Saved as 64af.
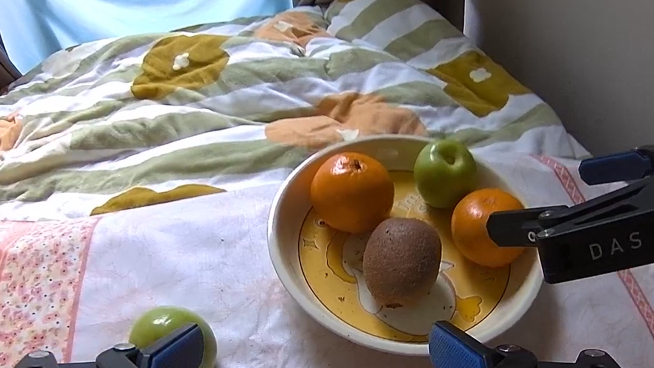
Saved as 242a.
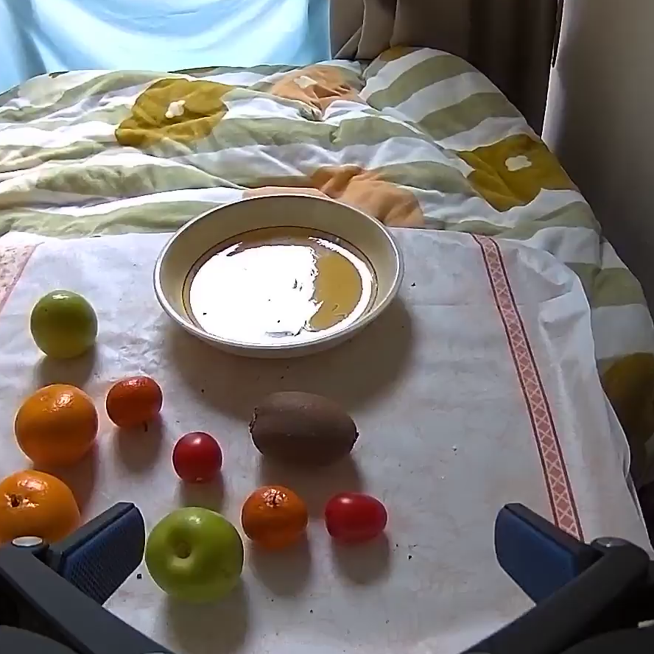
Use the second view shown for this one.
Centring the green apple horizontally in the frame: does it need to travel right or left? Right
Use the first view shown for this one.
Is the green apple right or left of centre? Right
